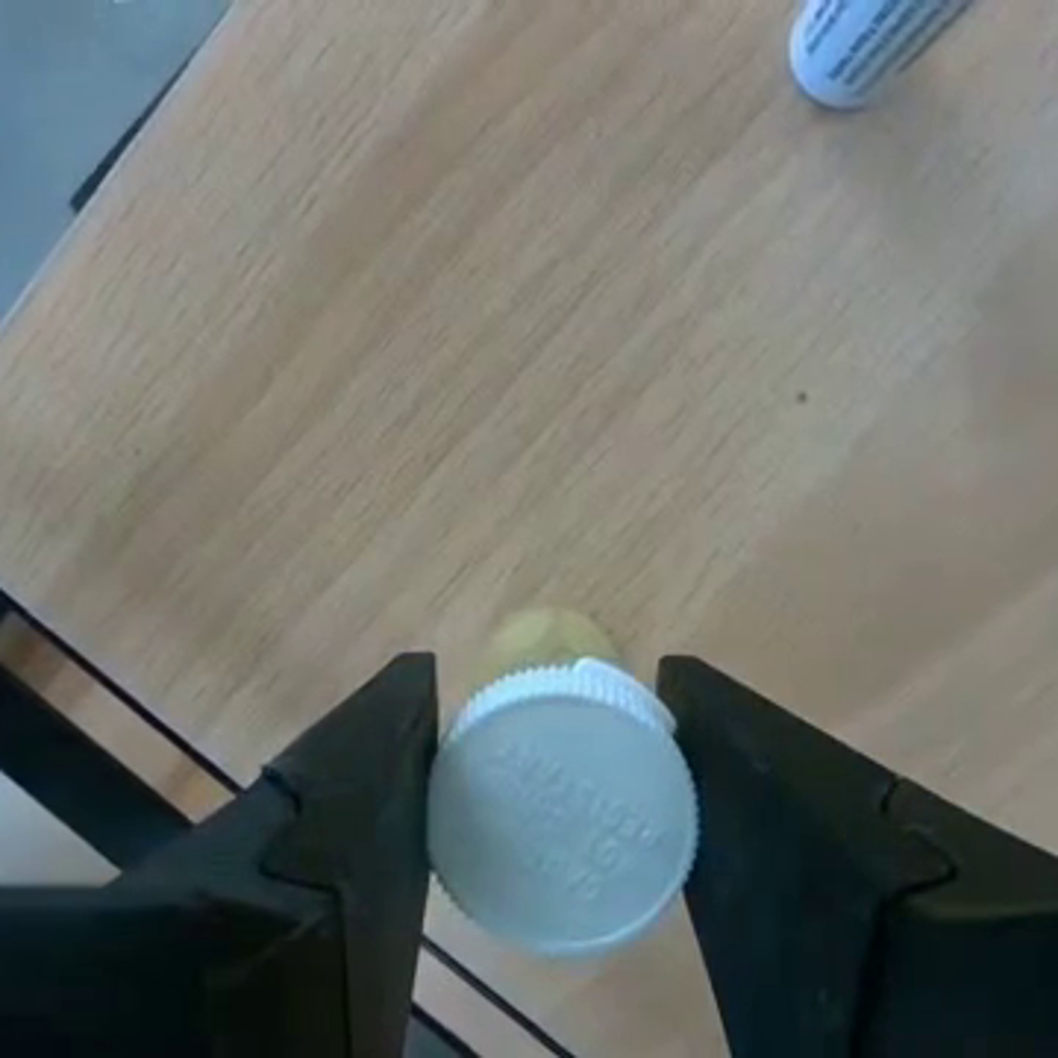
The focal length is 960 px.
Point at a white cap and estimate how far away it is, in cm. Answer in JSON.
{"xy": [565, 803], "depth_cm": 8.8}
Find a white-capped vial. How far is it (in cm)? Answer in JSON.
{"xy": [871, 48], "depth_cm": 12.0}
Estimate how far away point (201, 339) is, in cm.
14.8
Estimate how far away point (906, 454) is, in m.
0.142
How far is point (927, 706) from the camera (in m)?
0.146
